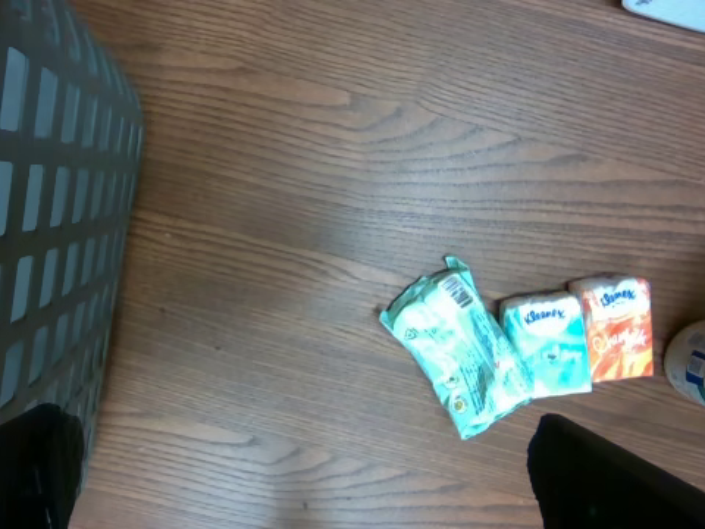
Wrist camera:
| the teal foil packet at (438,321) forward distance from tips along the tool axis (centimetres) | 23.3 |
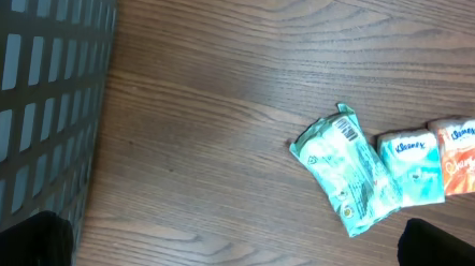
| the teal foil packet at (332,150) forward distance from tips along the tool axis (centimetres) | 23.3 |
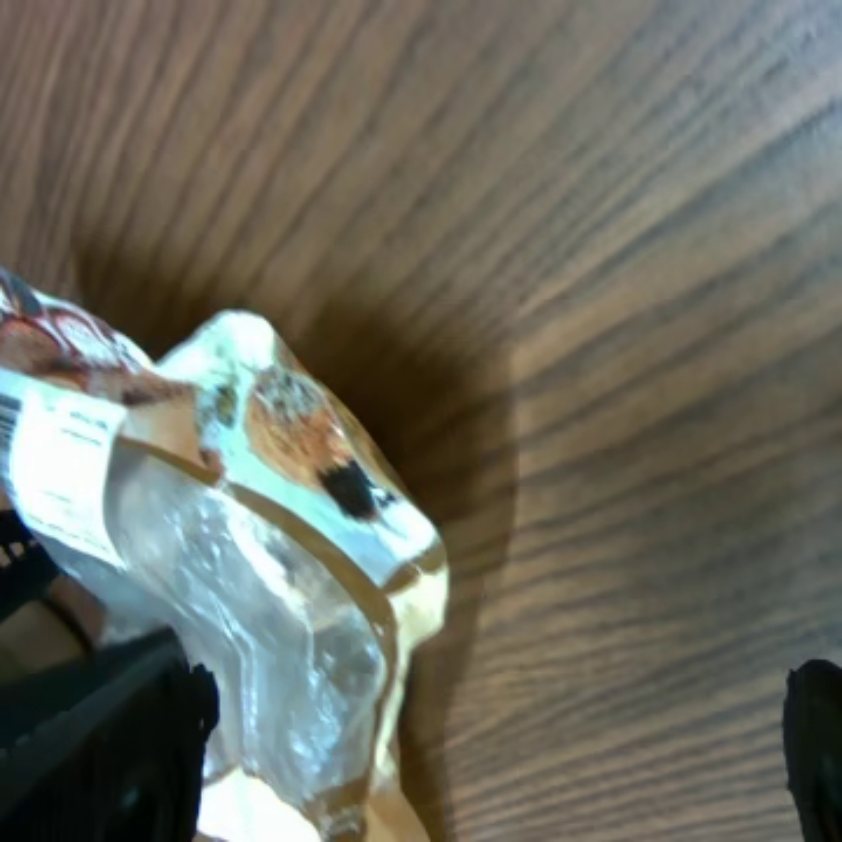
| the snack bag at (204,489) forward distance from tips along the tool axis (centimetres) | 5.1 |
